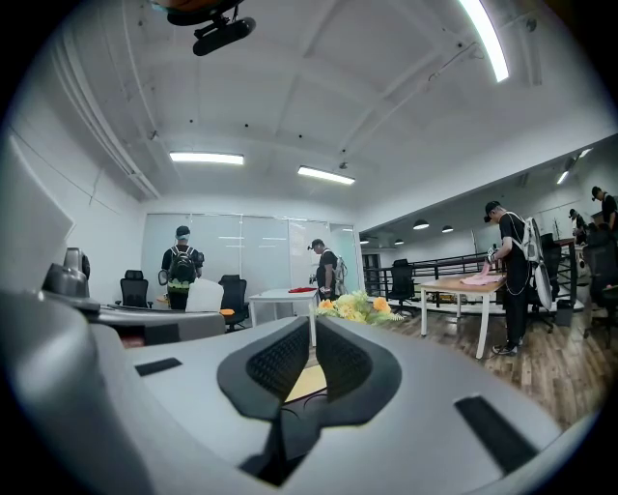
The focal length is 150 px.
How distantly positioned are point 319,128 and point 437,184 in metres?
2.44

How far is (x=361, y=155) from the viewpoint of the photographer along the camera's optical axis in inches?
117.02

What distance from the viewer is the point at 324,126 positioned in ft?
7.43

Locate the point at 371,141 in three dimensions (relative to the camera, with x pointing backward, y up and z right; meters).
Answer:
(-2.572, 2.238, 1.261)

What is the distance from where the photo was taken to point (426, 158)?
2180 mm

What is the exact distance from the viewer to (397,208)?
3.00 meters

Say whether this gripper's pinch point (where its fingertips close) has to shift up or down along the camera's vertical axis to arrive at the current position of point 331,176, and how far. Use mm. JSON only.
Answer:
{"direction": "up", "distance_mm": 1370}

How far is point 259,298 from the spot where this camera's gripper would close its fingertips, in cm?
207.8

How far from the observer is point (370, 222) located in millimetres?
3814

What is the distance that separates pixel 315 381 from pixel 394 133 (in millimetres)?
3732

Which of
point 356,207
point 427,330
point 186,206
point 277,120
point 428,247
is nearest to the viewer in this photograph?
point 427,330

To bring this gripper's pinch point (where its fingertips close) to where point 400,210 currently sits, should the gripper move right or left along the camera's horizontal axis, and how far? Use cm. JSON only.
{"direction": "right", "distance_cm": 199.5}

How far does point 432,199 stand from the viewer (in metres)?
2.23

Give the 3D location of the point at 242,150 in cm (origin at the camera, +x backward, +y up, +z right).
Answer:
(-247.8, 196.2, -138.6)

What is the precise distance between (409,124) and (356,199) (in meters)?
2.52

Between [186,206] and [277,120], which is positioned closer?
[277,120]

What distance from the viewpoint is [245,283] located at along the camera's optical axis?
7.750ft

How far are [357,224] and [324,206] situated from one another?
1187 mm

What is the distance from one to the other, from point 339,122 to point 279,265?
306.6 centimetres

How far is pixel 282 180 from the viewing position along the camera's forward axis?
3.46 metres

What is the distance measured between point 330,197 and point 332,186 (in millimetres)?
386

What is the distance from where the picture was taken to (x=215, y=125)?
1.87 m

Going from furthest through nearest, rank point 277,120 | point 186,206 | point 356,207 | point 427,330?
point 356,207, point 186,206, point 277,120, point 427,330

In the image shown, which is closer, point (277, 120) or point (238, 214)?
point (277, 120)

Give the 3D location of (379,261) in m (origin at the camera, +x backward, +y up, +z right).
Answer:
(-5.342, -0.541, 2.644)

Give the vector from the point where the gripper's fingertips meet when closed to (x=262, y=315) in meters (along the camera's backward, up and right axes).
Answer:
(-2.593, -1.314, -0.983)
